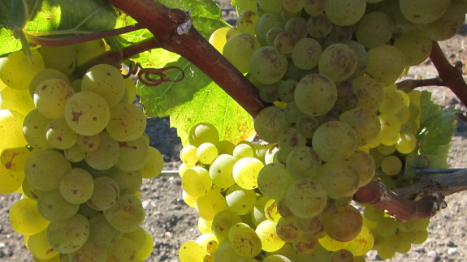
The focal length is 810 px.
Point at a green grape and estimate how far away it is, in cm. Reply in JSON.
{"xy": [19, 68], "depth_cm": 24.5}
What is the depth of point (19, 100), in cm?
25.9
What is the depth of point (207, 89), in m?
0.327
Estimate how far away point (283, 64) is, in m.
0.238
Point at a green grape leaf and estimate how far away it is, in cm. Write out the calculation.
Location: (213, 114)
Opposite edges: (174, 109), (252, 121)
Size in the image = √((252 − 174)² + (121 − 109)²) = 79 px
True size ≈ 3.3 cm
Depth = focal length × true size / size in the image = 810 × 3.3 / 79 = 33.8 cm
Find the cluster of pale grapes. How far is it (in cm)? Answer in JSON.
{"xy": [71, 178], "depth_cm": 24.4}
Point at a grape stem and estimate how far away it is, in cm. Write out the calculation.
Location: (80, 36)
Opposite edges: (28, 42), (144, 27)
Size in the image = √((144 − 28)² + (42 − 27)²) = 117 px
True size ≈ 3.4 cm
Depth = focal length × true size / size in the image = 810 × 3.4 / 117 = 23.5 cm
